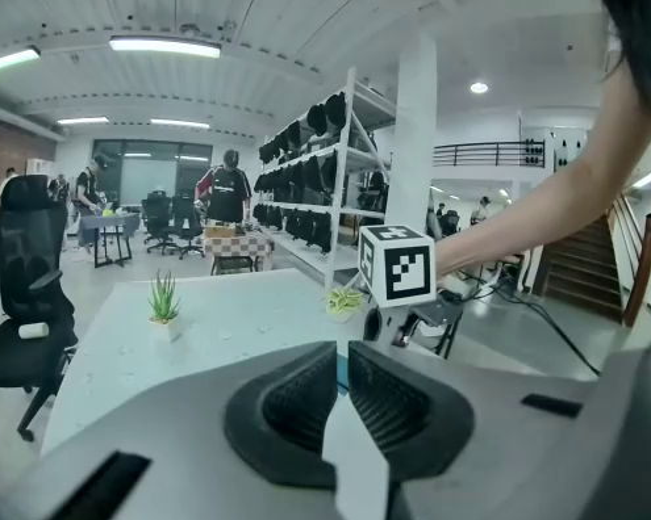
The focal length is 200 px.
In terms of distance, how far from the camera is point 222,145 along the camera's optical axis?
4224mm

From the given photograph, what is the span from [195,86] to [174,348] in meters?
4.125

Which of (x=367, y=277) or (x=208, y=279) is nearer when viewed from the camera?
(x=367, y=277)

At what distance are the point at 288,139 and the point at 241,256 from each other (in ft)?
4.244

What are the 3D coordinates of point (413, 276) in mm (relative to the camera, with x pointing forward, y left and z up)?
(187, -87, -17)

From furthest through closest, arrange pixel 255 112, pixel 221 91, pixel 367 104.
pixel 255 112, pixel 221 91, pixel 367 104

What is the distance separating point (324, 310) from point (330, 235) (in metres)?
0.826

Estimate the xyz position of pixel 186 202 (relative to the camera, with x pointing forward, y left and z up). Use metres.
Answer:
(2.819, 2.294, 0.890)

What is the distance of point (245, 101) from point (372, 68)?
2.613m

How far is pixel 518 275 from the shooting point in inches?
78.23

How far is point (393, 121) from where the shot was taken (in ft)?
4.645

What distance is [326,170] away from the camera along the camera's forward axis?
3.992 ft

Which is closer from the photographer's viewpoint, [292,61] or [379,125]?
[379,125]

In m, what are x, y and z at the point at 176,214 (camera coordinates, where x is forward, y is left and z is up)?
(2.892, 2.522, 0.717)

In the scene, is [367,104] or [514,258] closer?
[367,104]

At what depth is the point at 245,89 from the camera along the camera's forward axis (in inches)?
100.90

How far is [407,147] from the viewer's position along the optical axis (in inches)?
49.55

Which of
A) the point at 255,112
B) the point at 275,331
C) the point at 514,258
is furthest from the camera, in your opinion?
the point at 255,112

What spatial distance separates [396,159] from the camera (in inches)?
52.38

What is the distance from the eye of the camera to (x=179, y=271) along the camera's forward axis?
2566 millimetres

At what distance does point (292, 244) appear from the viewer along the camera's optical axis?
6.405ft

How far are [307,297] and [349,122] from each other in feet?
3.712

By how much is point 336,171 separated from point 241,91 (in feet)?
10.211
